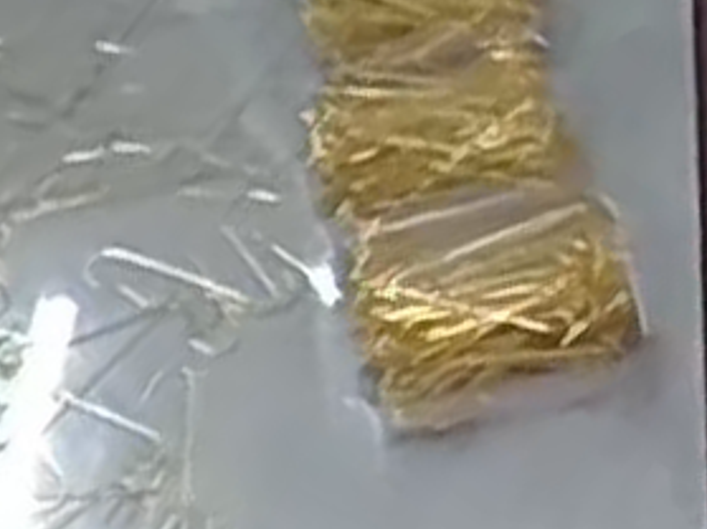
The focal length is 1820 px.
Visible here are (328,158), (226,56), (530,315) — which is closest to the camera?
(530,315)

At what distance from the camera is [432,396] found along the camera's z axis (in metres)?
0.472

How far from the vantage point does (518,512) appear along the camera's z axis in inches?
17.79

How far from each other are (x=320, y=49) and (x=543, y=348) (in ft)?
0.461

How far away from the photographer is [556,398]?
467mm

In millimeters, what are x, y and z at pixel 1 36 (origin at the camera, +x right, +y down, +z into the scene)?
(-113, -74, 611)

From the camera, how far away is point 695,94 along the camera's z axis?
0.540 metres

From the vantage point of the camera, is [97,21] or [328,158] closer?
[328,158]

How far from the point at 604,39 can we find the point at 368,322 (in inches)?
5.26

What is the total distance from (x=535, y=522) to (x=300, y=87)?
0.168 meters

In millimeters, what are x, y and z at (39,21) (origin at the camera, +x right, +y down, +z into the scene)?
(-102, -79, 617)

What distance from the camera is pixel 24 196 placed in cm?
56.2

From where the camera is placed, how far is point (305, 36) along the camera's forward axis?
56.6 centimetres

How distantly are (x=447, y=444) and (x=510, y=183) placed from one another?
0.082m

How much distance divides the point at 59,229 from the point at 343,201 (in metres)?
0.089

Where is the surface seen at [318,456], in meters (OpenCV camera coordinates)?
(-0.009, 0.049, 0.467)

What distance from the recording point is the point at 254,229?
52.9 cm

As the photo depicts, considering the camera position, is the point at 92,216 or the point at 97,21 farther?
the point at 97,21

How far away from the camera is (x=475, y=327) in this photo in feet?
1.563

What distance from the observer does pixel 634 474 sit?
1.493 feet

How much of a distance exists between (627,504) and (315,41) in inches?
7.44

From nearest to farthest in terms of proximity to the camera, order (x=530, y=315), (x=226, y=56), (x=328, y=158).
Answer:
(x=530, y=315)
(x=328, y=158)
(x=226, y=56)
